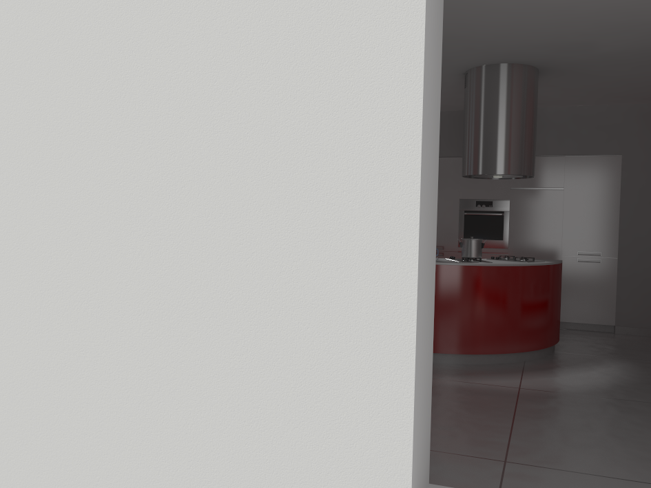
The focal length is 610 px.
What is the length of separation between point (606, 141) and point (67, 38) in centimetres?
623

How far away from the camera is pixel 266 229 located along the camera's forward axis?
2.02m

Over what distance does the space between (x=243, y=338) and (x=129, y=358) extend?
475 millimetres

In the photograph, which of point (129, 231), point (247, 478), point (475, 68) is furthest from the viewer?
point (475, 68)

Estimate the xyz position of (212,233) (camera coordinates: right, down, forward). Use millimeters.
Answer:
(-387, -35, 2095)

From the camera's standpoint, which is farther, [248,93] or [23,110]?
[23,110]

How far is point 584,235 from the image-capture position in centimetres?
702

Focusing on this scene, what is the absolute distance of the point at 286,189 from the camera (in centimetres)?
199

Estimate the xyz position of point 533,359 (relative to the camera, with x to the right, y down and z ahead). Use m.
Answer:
(1.88, 1.05, 5.52)

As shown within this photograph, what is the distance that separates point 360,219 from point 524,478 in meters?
1.81

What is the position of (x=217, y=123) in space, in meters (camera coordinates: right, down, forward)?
(-0.37, -0.41, 2.08)

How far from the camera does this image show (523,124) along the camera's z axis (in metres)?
5.26

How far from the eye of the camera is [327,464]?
6.48 feet

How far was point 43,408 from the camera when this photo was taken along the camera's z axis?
238cm

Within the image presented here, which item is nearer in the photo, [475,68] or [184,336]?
[184,336]

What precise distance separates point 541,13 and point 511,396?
2.62 meters

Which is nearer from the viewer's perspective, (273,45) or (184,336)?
(273,45)

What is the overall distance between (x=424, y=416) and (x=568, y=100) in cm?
563

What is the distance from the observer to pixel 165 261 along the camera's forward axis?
2.16 metres

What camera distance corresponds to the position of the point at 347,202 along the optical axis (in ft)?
6.31

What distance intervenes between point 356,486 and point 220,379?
576 mm

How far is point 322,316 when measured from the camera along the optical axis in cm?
197

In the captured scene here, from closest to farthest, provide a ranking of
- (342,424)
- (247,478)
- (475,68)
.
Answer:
1. (342,424)
2. (247,478)
3. (475,68)
